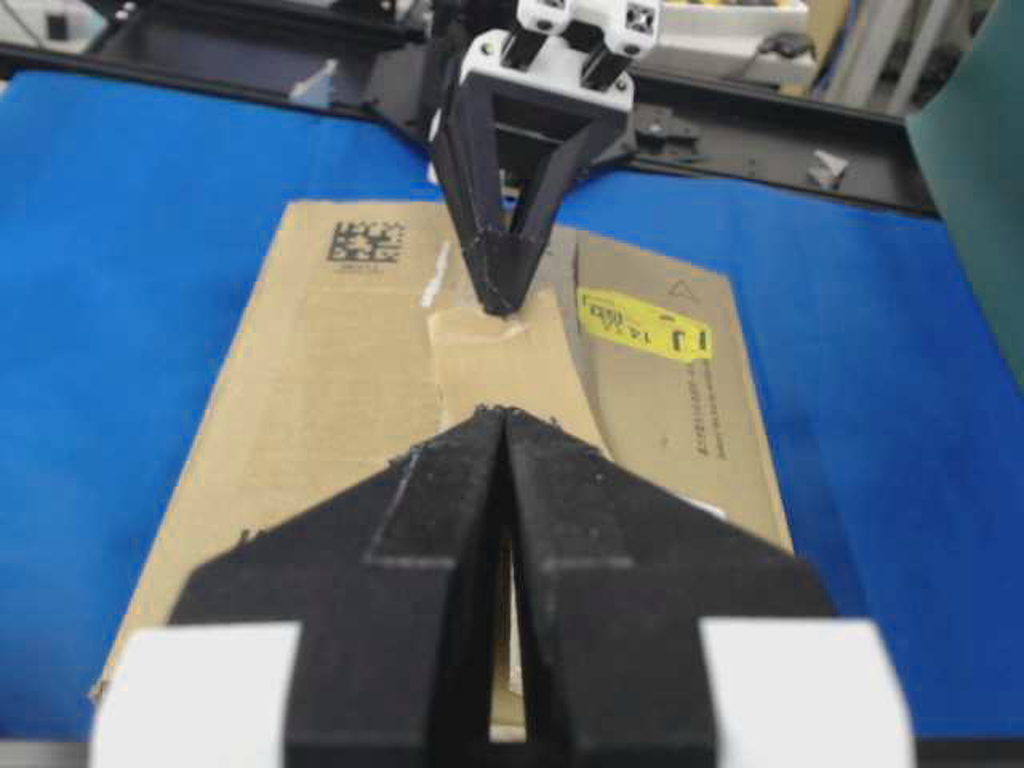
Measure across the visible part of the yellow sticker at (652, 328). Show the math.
Physical size ≈ 6.1 cm
Edge pixels: (578, 306), (712, 347)
Apparent size = √((712 − 578)² + (347 − 306)²) = 140 px
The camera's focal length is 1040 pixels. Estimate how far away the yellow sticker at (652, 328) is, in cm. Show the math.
Depth = focal length × physical size / apparent size = 1040 × 6.1 / 140 = 45.3 cm
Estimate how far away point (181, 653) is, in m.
0.082
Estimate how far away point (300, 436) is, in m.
0.351
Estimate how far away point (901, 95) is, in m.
2.420
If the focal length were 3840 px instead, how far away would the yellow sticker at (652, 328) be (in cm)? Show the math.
Depth = focal length × physical size / apparent size = 3840 × 6.1 / 140 = 167.3 cm
